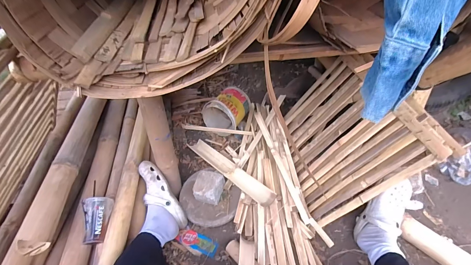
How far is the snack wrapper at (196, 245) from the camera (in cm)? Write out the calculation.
Edges: (178, 234), (216, 252)
Real size ≈ 15.0 cm
Apparent size = √((216 − 178)² + (252 − 234)²) = 42 px
Focal length ≈ 260 px
Depth = focal length × real size ÷ apparent size = 260 × 15.0 ÷ 42 = 92.9 cm
